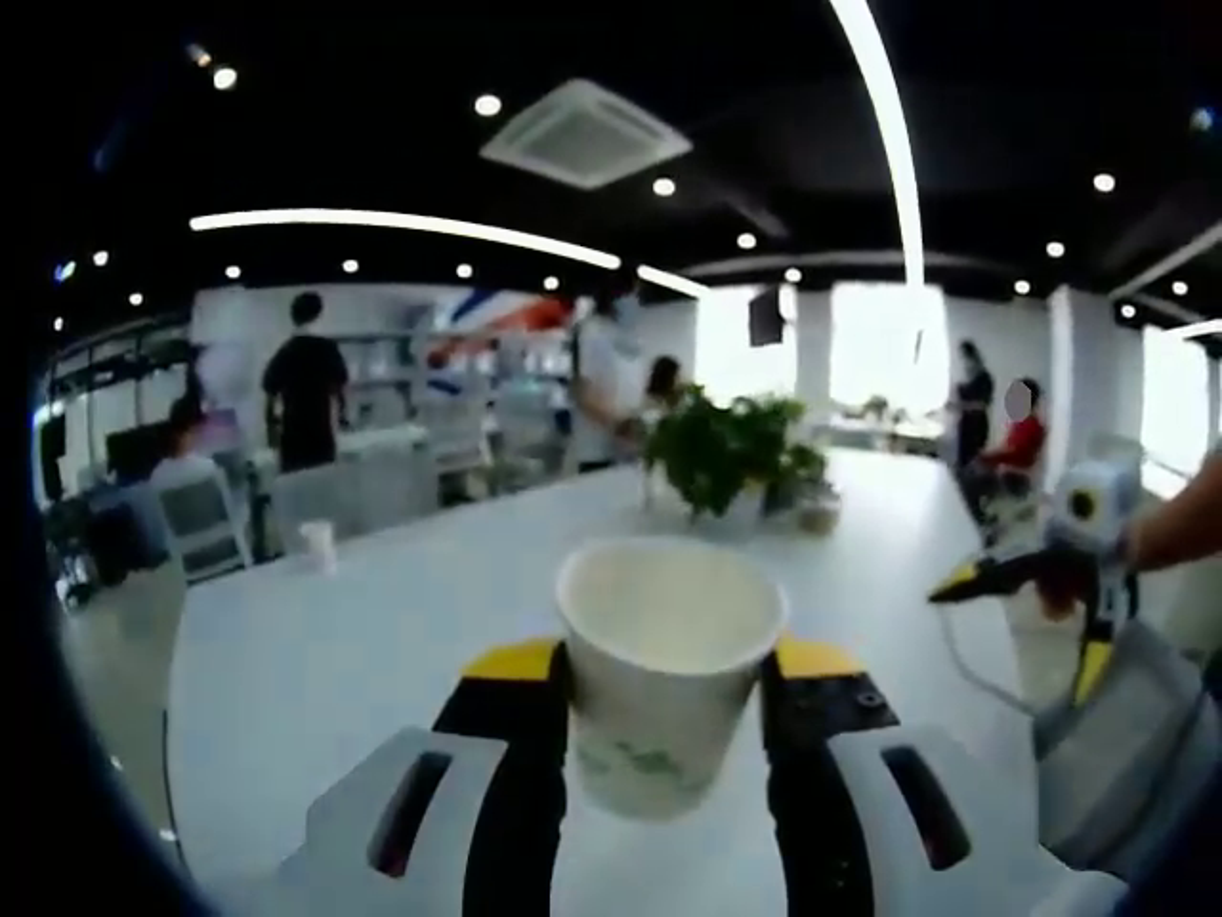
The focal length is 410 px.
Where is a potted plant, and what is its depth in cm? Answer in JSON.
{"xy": [732, 453], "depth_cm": 72.7}
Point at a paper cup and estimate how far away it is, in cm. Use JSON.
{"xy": [673, 619], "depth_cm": 13.0}
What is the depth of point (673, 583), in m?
0.13
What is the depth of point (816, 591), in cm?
57.2
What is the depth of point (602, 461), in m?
1.53
